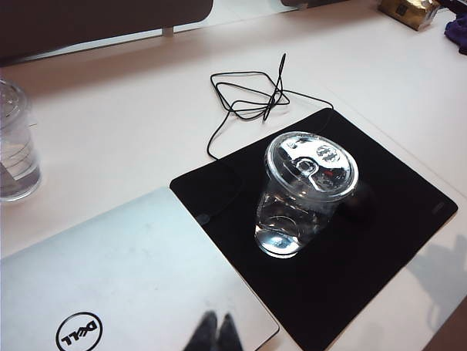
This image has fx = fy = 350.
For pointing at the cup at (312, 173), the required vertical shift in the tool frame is down.
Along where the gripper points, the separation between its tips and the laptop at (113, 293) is 0.200 m.
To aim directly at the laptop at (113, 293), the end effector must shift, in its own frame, down.
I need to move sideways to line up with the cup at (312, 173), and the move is 0.065 m to the right.
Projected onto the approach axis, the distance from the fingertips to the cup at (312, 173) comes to 0.243 m.
